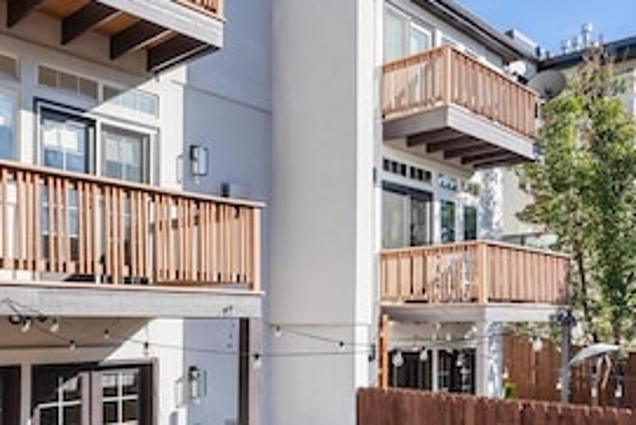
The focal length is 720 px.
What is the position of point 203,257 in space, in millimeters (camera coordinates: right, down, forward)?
(-1235, 500, 7704)

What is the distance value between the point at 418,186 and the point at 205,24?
16.4 feet

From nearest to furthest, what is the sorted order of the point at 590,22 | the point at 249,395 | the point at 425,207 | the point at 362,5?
the point at 249,395, the point at 362,5, the point at 425,207, the point at 590,22

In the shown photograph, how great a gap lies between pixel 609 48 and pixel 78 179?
1671 cm

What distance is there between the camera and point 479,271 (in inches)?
414

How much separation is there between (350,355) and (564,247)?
18.2 feet

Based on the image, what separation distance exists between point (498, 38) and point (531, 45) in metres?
2.70

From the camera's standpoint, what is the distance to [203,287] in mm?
7702

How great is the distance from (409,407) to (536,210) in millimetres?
5941

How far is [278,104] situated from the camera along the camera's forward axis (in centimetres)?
1101

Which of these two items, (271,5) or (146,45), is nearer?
(146,45)

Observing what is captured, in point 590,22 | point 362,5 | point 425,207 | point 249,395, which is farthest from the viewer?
point 590,22

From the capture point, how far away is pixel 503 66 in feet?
51.3

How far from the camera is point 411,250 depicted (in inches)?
421

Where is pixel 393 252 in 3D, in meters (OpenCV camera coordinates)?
(1.11, 0.62, 10.66)

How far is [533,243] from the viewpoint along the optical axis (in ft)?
47.4

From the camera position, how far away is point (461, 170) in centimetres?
1323

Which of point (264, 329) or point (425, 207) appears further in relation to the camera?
point (425, 207)

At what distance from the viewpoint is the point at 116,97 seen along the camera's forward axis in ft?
30.0

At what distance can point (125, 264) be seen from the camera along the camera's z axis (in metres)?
7.12

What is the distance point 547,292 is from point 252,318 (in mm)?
5837

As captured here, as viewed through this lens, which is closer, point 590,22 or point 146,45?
point 146,45

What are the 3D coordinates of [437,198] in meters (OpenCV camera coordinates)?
(2.09, -0.20, 12.75)
